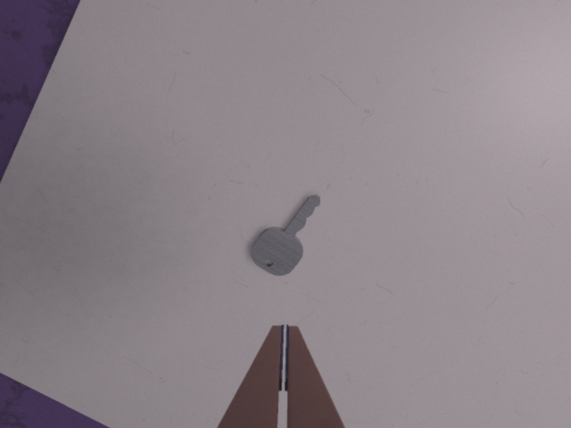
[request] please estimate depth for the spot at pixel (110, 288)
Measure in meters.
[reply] 0.232 meters.
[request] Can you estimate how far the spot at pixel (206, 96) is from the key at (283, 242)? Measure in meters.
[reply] 0.079 meters.
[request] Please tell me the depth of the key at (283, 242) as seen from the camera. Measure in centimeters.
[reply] 21.2 centimeters.
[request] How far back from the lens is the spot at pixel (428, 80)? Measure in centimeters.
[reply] 18.2 centimeters.
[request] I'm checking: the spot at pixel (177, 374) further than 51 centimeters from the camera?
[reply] No.
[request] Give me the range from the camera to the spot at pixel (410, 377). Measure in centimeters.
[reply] 24.5 centimeters.
